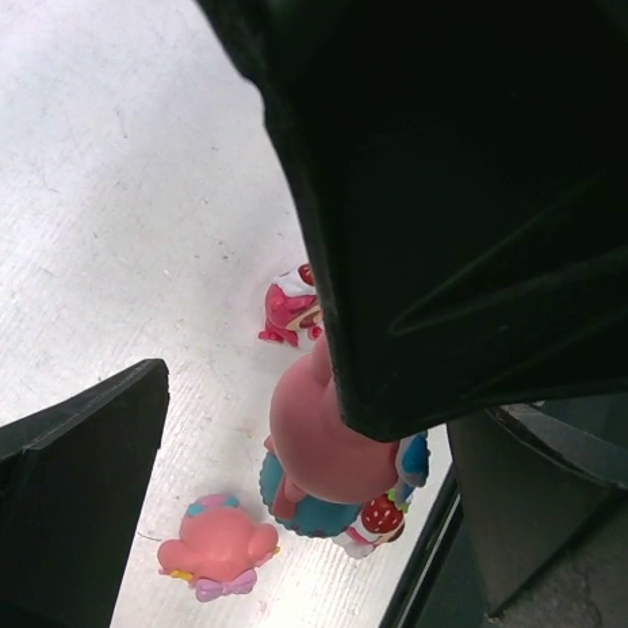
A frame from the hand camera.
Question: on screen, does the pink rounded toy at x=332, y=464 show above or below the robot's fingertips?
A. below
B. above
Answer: A

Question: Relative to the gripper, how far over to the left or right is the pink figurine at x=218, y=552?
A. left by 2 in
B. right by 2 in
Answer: A

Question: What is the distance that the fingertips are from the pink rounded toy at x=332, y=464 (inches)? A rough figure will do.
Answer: 1 in

